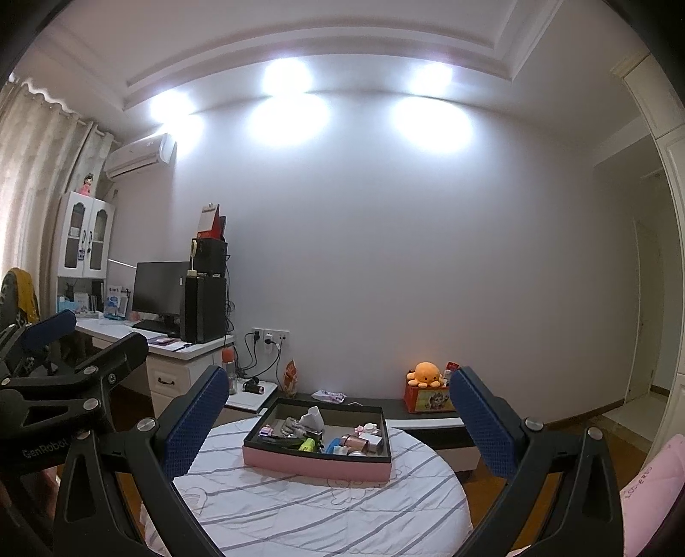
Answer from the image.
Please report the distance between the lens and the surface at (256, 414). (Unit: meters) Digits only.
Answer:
1.19
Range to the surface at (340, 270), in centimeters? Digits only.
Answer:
154
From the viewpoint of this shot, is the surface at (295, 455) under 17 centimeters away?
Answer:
no
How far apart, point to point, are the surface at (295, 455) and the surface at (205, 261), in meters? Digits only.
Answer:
1.21
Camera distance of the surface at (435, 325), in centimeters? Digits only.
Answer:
150
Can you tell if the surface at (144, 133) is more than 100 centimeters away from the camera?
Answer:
yes
